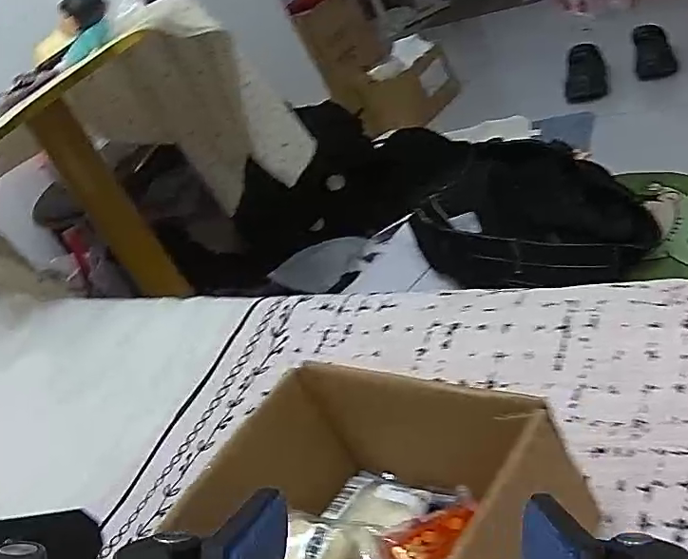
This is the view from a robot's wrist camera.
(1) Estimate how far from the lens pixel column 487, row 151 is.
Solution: 1.184 m
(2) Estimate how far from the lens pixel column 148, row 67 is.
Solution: 1.260 m
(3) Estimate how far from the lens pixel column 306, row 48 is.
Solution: 1.872 m
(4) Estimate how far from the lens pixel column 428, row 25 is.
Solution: 2.871 m
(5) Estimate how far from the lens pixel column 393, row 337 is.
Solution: 0.508 m
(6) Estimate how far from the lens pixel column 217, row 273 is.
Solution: 1.630 m
